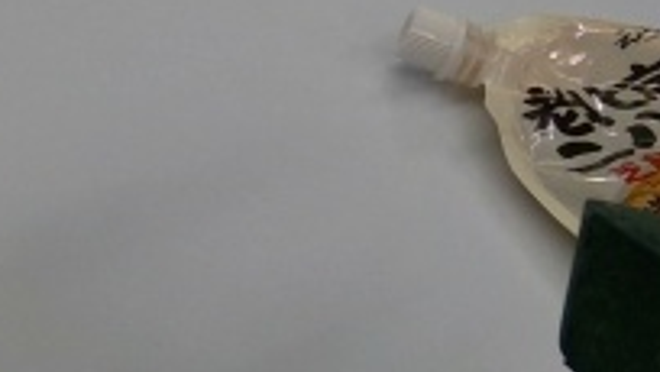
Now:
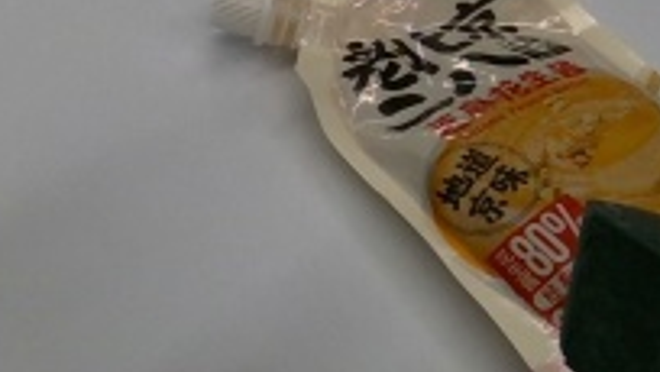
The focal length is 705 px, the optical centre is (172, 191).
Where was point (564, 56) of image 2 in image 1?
out of view
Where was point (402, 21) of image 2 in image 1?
[574, 75]
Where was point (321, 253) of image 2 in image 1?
[501, 275]
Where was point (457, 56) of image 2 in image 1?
[634, 113]
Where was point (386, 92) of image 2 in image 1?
[564, 136]
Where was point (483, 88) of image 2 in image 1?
out of view
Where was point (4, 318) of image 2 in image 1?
[201, 292]
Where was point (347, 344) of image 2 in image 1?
[528, 359]
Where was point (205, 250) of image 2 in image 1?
[389, 257]
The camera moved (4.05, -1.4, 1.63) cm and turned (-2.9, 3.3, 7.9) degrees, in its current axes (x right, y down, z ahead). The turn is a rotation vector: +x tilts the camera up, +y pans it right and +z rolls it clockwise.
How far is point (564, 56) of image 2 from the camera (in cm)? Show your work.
Same point in image 1: out of view, so can't triangulate
Depth ≈ 18.7 cm
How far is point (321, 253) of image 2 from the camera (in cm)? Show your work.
Same point in image 1: (501, 275)
Lens distortion: small
Corrected for the turn = (501, 275) rotated by (2.9, -3.3, -7.9) degrees = (458, 196)
Parallax in x = 458 - 321 = 137 px
Pixels from centre = 458 - 172 = 286 px
Depth = (focal length · move right - pixels from centre · move ahead) / parallax = (705 · 4.05 - 286 · 1.63) / 137 = (2855.25 - 466.18) / 137 = 2389.07 / 137 = 17.4 cm
